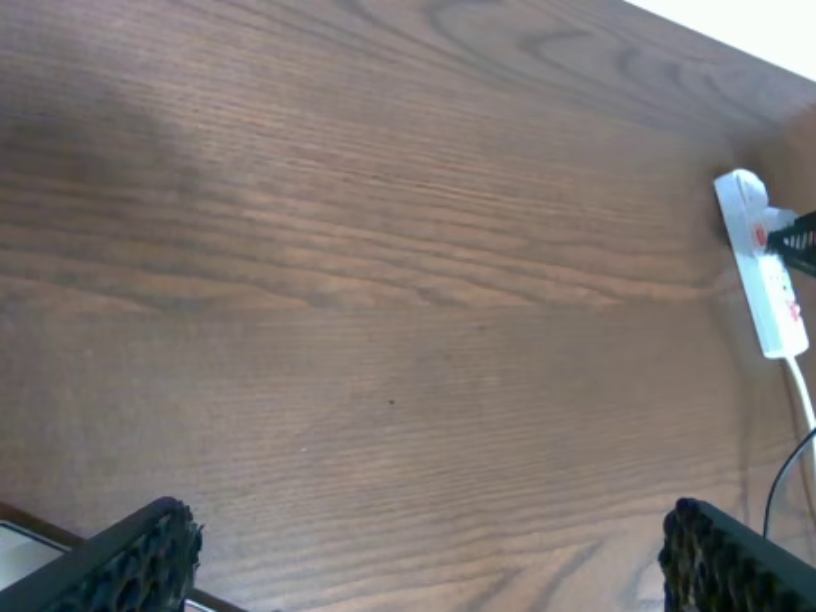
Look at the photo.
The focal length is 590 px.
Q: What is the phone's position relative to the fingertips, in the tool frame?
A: 17.7cm to the left, 12.0cm down and 10.5cm forward
